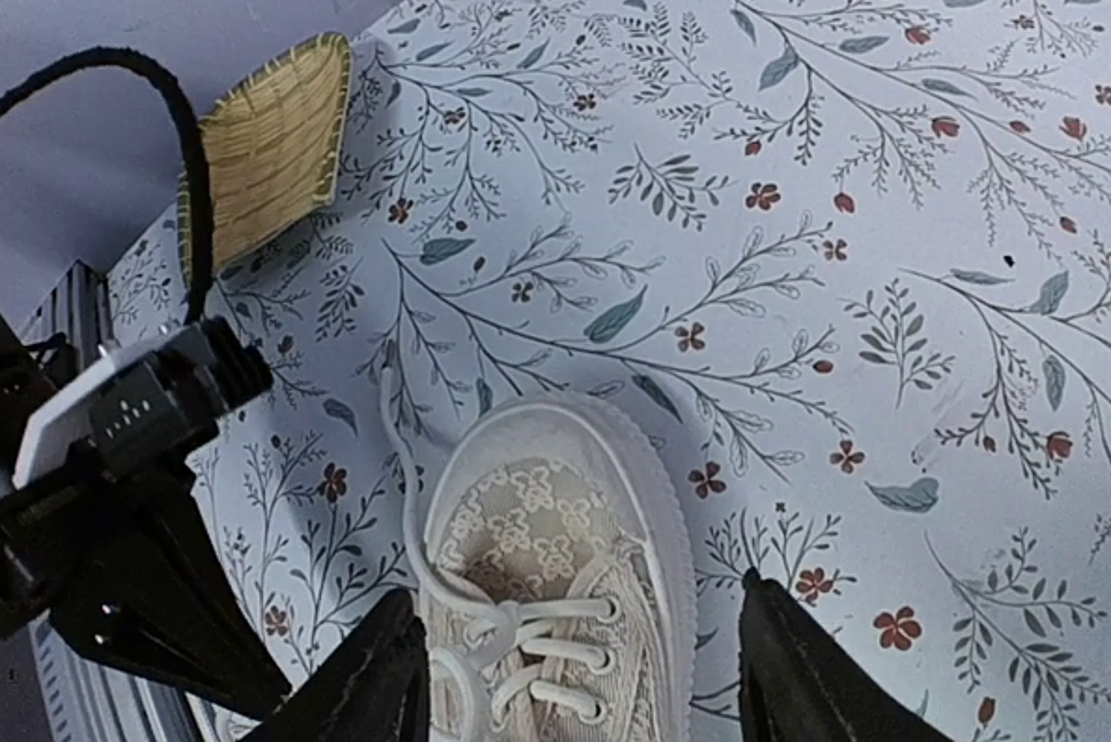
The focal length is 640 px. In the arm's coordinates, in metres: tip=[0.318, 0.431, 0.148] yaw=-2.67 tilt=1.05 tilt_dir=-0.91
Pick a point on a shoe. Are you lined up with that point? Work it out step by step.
Shoe: pixel (553, 559)
Going straight down, the gripper lands at: (688, 631)
Gap right in the image ≈ -0.045 m
Gap up in the image ≈ 0.027 m
Image right, in the arm's axes = (cos(yaw), sin(yaw)) = (cos(-2.67), sin(-2.67)) = (-0.891, -0.454)
Image up, in the arm's axes = (-sin(yaw), cos(yaw)) = (0.454, -0.891)
Move = gap right × image right + gap up × image up = -0.045 × (-0.891, -0.454) + 0.027 × (0.454, -0.891) = (0.052, -0.004) m
Goal = tip + move = (0.318, 0.431) + (0.052, -0.004) = (0.370, 0.427) m
Length of the move = √(0.052² + (-0.004)²) = 0.052 m
Lined up (within 0.02 m)? 0.052 ≥ 0.02, so no
